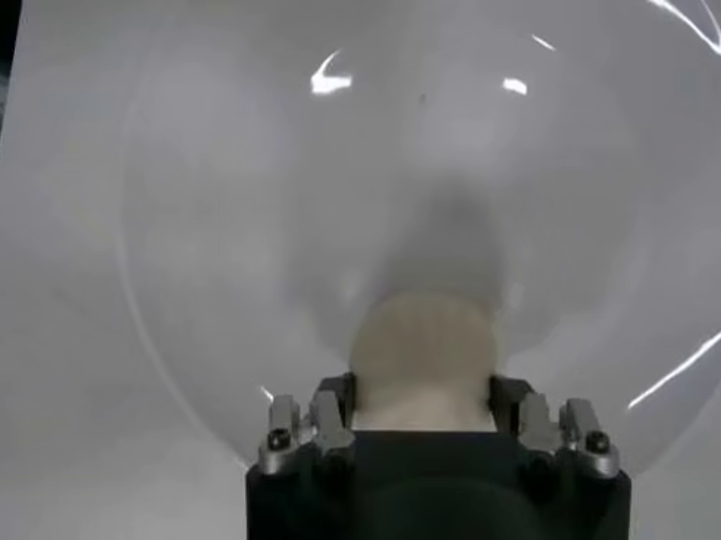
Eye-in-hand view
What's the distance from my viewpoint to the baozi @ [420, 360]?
~9 inches
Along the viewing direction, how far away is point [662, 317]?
~9 inches
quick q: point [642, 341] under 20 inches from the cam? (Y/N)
Y
